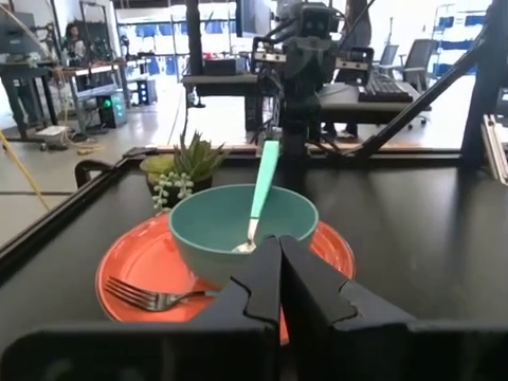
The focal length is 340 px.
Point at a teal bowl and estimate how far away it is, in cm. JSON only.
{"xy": [210, 216], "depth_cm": 40.3}
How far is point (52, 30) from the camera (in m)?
3.71
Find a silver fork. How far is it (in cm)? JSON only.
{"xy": [156, 302], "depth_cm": 32.4}
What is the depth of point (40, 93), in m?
4.04
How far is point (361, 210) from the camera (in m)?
0.52
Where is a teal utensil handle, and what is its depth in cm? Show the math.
Location: (271, 147)
Opposite edges: (256, 218), (273, 141)
Apparent size = sqrt((273 - 256)^2 + (218 - 141)^2) = 79 px
Physical size ≈ 9.9 cm
Depth = focal length * physical size / apparent size = 340 * 9.9 / 79 = 42.6 cm
